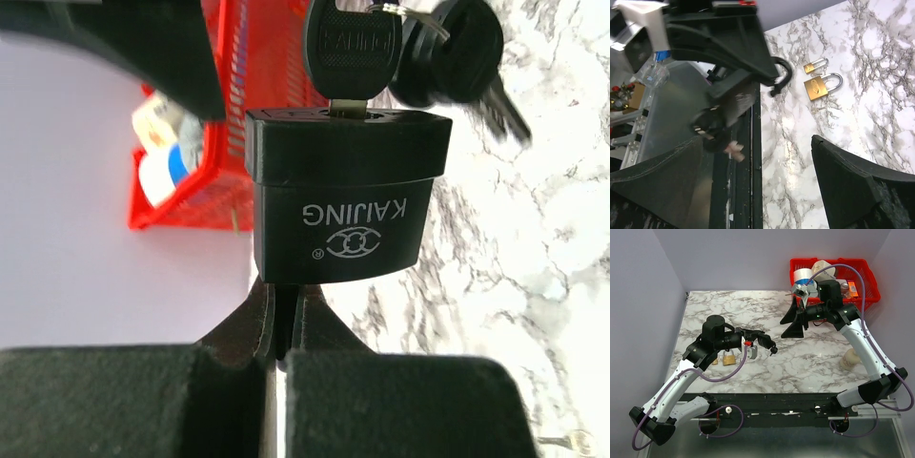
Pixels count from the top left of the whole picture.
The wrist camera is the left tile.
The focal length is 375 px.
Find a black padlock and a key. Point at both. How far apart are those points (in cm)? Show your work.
Black padlock: at (343, 205), depth ≈ 10.0 cm
Key: at (351, 41), depth ≈ 9.2 cm
Offset in the image plane ≈ 4.0 cm
Depth offset = 10.0 - 9.2 = 0.8 cm
Distance = √(offset in the image plane² + depth offset²) = √(4.0² + 0.8²) = 4.1 cm
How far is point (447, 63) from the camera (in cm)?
10.1
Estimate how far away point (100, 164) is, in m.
0.654
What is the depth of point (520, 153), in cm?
39.3
